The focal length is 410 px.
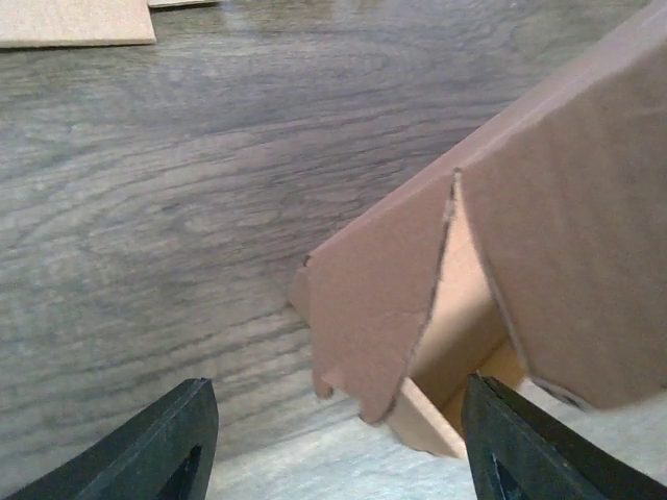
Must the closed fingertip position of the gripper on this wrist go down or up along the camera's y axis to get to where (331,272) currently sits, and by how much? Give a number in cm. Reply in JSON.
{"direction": "up", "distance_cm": 2.8}

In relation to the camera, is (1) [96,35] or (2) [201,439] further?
(1) [96,35]

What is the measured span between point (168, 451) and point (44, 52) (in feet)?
0.757

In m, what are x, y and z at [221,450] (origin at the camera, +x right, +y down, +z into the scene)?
(-0.049, 0.083, 0.170)

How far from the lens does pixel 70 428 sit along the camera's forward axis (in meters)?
0.160

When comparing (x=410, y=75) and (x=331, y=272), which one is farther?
(x=410, y=75)

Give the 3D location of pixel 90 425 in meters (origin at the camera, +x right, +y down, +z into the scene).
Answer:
(-0.099, 0.069, 0.162)

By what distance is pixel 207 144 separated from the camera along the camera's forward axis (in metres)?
0.215

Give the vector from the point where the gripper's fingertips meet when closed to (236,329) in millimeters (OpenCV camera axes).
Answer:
(-47, 0, 93)

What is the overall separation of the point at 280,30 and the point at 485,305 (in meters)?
0.206

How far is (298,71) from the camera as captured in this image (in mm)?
246

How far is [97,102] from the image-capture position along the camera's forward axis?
0.683 ft

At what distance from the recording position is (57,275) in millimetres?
177

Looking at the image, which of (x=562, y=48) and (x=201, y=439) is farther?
(x=562, y=48)

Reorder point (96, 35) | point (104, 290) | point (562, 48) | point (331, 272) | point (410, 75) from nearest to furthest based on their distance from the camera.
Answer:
point (331, 272) → point (104, 290) → point (96, 35) → point (410, 75) → point (562, 48)

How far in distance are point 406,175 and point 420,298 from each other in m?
0.151

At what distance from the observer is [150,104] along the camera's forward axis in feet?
0.706

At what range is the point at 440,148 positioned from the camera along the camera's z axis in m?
0.253

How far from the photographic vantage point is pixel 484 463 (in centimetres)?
8.7

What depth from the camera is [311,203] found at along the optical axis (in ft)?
0.717

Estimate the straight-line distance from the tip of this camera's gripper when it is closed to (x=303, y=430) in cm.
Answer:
9.8

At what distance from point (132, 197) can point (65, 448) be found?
111 mm

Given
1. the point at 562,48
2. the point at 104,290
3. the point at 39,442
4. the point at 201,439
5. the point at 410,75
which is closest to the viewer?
the point at 201,439

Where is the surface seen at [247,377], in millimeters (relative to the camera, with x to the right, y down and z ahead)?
(-40, 56, 182)

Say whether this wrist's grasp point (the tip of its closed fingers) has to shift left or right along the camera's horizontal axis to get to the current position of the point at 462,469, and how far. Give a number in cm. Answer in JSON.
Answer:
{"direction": "right", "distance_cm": 5.8}

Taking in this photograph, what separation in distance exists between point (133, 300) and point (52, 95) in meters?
0.116

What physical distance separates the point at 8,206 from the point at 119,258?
0.054 meters
